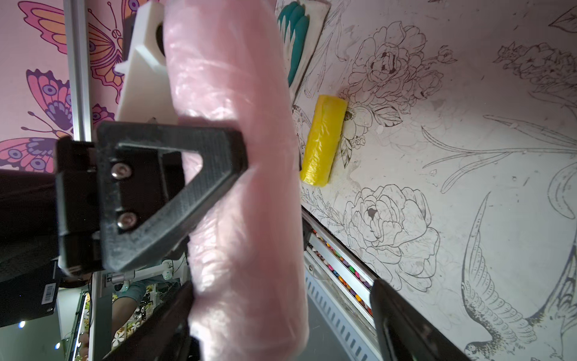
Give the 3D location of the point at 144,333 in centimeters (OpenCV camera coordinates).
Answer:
(-4.5, 4.7, 6.5)

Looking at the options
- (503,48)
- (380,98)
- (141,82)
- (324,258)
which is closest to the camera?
(141,82)

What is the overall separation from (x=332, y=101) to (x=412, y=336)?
0.980ft

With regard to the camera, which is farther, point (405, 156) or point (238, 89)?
point (405, 156)

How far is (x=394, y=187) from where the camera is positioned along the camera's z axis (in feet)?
0.915

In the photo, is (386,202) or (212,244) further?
(386,202)

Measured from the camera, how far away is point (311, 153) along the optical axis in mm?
344

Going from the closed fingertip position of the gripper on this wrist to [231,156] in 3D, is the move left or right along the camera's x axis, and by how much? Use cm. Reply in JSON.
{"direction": "left", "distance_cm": 1.9}

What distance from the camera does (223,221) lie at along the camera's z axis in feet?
0.267

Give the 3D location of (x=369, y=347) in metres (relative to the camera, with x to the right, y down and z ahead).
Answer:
(0.129, 0.236, 0.301)

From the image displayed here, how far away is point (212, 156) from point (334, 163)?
1.011 ft

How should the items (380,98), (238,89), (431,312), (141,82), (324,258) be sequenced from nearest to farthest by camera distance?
(238,89) < (141,82) < (431,312) < (380,98) < (324,258)

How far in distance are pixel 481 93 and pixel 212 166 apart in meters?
0.278

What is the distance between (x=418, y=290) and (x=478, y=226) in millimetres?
101

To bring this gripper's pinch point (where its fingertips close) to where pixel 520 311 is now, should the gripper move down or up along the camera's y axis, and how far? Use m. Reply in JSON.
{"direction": "down", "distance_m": 0.065}

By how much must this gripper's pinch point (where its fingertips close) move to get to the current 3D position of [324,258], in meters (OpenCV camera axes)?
(0.077, 0.091, 0.284)

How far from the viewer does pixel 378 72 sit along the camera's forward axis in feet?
0.975

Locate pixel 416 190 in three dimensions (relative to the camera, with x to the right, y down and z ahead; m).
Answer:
(0.169, 0.016, 0.256)

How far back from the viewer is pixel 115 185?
0.318 feet

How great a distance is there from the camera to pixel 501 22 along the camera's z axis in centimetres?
19.8

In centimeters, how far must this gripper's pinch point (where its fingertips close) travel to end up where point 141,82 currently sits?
14.1

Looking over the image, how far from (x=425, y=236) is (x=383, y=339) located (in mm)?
211

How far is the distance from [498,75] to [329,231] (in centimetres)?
28.7

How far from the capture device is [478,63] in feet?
0.692

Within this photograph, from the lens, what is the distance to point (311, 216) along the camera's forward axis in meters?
0.414

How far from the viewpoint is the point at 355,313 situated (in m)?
0.322

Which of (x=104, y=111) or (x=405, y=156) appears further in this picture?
(x=104, y=111)
